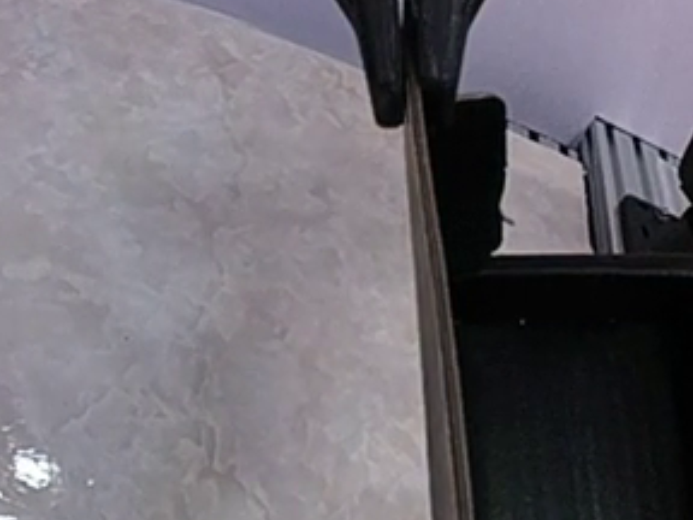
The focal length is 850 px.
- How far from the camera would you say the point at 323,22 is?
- 72 cm
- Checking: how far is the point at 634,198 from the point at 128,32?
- 41 cm
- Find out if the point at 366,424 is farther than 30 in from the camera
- no
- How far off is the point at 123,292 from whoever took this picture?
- 43 cm
